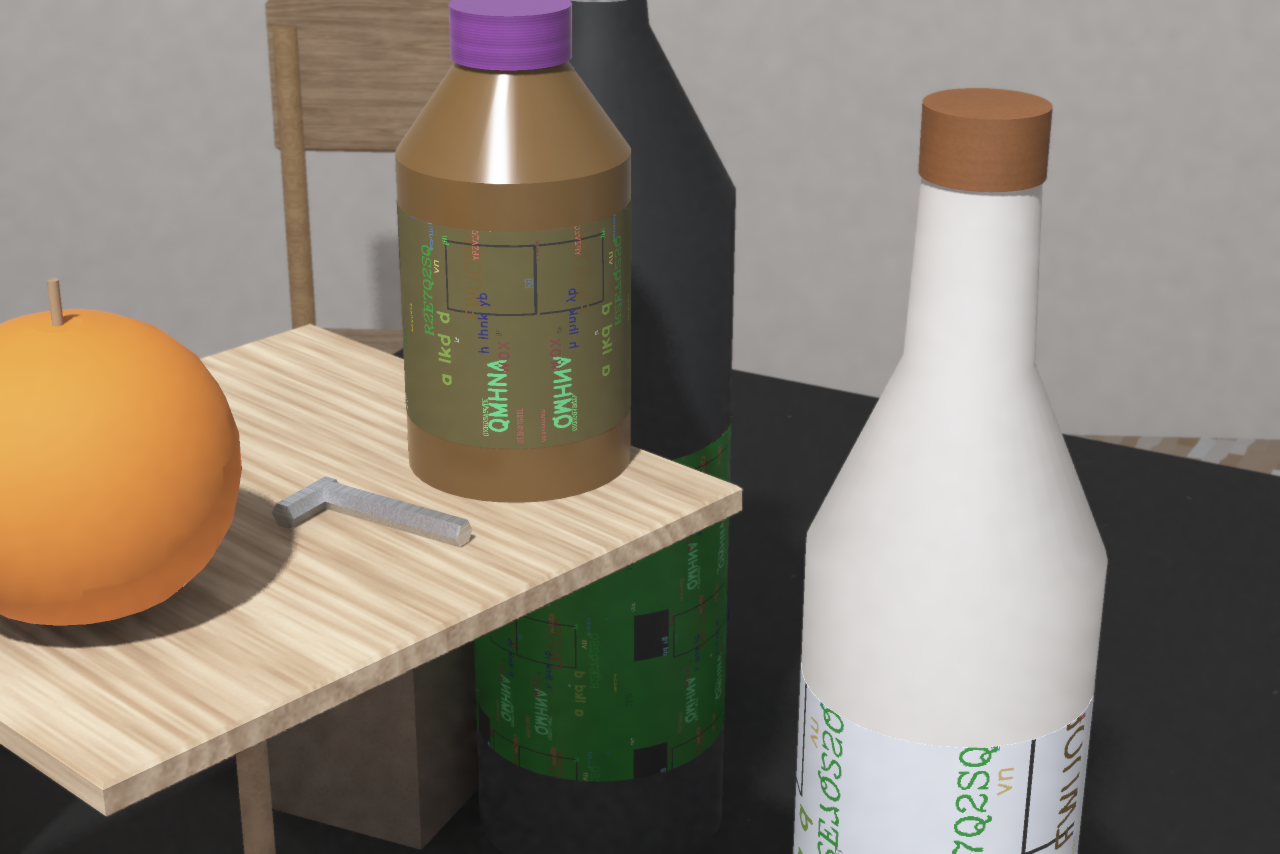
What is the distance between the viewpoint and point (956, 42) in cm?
304.6

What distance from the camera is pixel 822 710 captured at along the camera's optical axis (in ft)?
1.699

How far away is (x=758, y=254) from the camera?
3192 millimetres

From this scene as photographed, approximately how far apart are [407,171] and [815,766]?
0.184 meters

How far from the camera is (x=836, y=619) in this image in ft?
1.653

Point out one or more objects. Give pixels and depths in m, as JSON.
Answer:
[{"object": "bottle", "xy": [956, 542], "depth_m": 0.484}]

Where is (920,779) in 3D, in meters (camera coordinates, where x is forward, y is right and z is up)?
(0.504, 0.069, -0.087)

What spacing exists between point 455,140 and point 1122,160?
9.015ft

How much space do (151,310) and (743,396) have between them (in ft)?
7.694

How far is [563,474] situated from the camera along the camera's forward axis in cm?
51.7

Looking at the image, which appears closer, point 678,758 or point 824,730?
point 824,730

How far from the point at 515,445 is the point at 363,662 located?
0.287 feet

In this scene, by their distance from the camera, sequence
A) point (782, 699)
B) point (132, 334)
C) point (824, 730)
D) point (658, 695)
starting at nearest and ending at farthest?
point (132, 334) < point (824, 730) < point (658, 695) < point (782, 699)

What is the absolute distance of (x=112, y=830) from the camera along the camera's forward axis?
725 mm

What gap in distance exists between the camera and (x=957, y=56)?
10.019ft

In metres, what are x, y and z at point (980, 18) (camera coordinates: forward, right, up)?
(3.030, 0.507, 0.608)

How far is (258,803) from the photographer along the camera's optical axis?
0.549m
